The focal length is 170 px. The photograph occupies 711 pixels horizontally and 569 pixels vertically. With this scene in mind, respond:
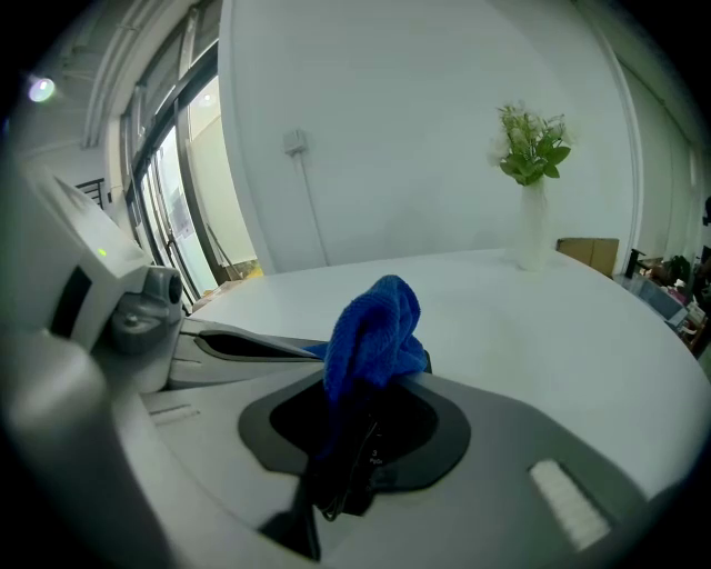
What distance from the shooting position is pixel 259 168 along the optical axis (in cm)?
59.0

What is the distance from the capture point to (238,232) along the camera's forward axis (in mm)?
1150

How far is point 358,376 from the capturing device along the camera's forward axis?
76mm

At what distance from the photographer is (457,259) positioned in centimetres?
40.8

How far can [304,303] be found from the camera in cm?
36.7

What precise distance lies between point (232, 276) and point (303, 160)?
1.349 metres

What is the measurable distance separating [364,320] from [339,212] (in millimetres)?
622

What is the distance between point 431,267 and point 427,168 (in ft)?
1.205

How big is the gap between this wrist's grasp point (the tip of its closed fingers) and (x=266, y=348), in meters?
0.061

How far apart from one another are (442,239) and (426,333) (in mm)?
490

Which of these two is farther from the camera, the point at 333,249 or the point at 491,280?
the point at 333,249

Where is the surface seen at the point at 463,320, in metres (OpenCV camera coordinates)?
(0.146, 0.056, 0.209)

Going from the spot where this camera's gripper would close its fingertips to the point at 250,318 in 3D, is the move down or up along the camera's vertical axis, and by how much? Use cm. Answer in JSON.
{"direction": "down", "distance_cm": 3.7}

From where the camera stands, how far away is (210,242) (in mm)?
1218

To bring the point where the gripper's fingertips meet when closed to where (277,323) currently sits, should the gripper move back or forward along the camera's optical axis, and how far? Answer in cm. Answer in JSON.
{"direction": "forward", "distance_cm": 20.3}

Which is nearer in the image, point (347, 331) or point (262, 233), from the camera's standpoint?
point (347, 331)

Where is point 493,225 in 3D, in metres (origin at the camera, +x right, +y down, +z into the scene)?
(0.496, -0.206, 0.504)

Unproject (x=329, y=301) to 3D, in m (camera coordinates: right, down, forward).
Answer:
(-0.063, 0.045, 0.353)

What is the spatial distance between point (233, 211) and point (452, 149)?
56.69 inches

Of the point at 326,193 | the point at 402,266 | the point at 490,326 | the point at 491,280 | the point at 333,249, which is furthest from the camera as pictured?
the point at 333,249

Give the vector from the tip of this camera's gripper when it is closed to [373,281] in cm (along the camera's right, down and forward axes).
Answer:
(4.2, -5.1, 28.7)

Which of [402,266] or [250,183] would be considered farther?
[250,183]

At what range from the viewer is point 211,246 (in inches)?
48.41

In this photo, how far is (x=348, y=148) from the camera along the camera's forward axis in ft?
1.681

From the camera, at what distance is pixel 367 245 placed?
2.168 ft

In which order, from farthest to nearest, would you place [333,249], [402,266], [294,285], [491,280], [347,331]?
[333,249], [294,285], [402,266], [491,280], [347,331]

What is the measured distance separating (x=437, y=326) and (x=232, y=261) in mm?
1665
